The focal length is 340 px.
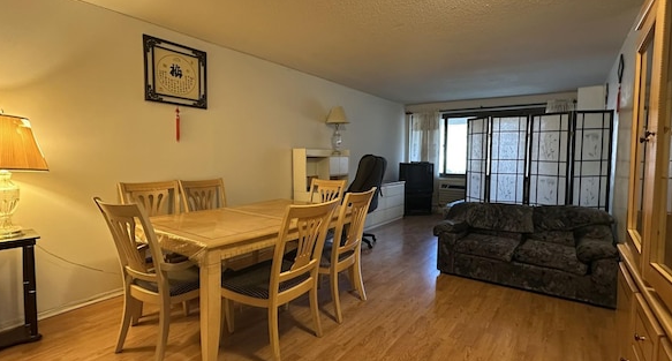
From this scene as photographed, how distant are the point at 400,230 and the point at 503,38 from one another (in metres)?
3.16

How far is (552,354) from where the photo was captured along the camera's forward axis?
2.06 meters

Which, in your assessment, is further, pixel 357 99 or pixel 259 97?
pixel 357 99

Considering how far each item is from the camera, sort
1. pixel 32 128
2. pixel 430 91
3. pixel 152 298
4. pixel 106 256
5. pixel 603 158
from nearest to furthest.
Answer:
pixel 152 298 < pixel 32 128 < pixel 106 256 < pixel 603 158 < pixel 430 91

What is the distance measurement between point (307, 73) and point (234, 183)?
1.86 meters

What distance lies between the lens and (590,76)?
445 cm

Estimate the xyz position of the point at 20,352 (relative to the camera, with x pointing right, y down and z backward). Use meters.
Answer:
(-1.87, 1.02, -2.08)

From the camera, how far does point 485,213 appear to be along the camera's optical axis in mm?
3563

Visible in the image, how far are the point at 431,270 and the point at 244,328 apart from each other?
200 cm

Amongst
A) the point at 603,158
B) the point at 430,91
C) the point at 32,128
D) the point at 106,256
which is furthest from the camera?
the point at 430,91

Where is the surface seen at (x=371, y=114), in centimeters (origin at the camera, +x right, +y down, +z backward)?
(65, -119, -614)

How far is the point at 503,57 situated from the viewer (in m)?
3.65

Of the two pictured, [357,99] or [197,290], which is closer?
[197,290]

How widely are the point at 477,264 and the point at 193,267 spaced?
250 cm

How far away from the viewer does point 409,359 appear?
2019 mm

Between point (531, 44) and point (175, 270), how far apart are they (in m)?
3.58

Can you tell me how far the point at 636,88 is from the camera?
1.40 meters

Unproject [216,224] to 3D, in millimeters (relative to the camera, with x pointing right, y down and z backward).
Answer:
(-794, 290, -2284)

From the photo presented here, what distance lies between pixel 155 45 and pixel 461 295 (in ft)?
11.3

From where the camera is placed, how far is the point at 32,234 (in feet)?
7.23

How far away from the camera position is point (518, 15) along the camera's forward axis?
2.57m

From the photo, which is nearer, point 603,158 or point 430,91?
point 603,158

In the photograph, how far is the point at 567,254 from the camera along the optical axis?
113 inches
